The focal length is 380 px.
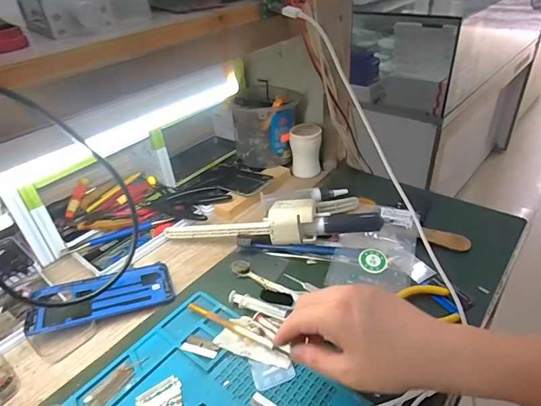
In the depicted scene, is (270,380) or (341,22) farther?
(341,22)

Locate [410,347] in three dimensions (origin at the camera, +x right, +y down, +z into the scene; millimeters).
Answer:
(100, 103, 272)

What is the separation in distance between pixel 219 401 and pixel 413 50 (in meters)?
1.15

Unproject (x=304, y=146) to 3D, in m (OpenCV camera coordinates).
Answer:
(0.058, -0.095, 0.645)

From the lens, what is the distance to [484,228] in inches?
20.19

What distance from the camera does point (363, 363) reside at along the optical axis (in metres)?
0.28

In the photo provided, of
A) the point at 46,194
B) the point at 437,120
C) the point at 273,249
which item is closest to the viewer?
the point at 273,249

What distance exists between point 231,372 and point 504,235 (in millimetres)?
391

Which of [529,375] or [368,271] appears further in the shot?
[368,271]

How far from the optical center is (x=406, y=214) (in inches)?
21.14

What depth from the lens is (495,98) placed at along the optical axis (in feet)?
6.23

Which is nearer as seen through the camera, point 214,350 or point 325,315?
point 325,315

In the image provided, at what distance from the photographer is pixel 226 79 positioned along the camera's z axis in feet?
1.36

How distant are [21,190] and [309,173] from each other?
0.43 metres

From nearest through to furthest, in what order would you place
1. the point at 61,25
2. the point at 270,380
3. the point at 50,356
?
the point at 61,25, the point at 270,380, the point at 50,356

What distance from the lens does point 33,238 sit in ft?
1.66

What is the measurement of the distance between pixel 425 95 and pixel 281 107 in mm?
703

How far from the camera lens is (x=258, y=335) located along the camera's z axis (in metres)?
0.40

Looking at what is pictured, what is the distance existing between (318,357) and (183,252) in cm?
29.0

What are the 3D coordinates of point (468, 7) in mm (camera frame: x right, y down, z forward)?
(1138, -1124, 2196)

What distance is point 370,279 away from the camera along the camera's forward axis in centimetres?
46.1

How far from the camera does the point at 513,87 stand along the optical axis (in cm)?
190.6

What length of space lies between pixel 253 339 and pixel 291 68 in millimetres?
478
